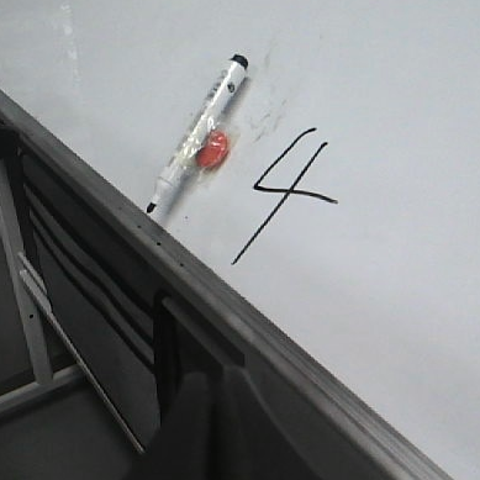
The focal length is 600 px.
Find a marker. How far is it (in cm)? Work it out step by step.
Pixel: (226, 86)
Endpoints: (150, 213), (243, 57)
Apparent size = √((243 − 150)² + (213 − 57)²) = 182 px
Actual size ≈ 13.0 cm
Distance = focal length × actual size / apparent size = 600 × 13.0 / 182 = 42.9 cm
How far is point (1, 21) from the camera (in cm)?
77.0
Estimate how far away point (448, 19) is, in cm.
34.8
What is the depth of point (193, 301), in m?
0.401
